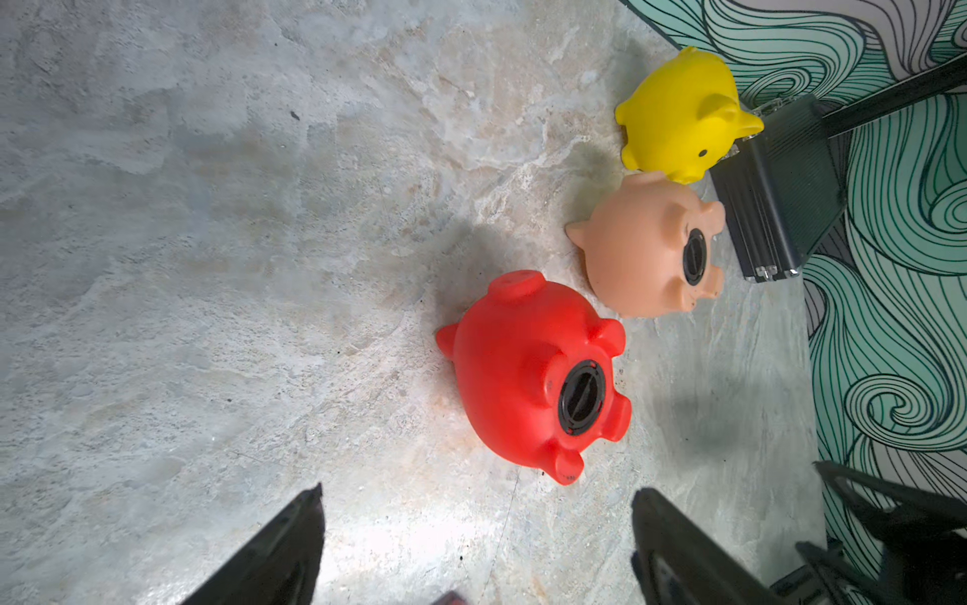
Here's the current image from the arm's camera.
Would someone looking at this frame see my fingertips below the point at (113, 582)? No.
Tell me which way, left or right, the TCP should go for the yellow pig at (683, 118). Right!
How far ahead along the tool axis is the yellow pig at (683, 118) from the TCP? Still 30.9 cm.
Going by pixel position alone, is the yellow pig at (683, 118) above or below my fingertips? The yellow pig at (683, 118) appears above the fingertips in the 2D image.
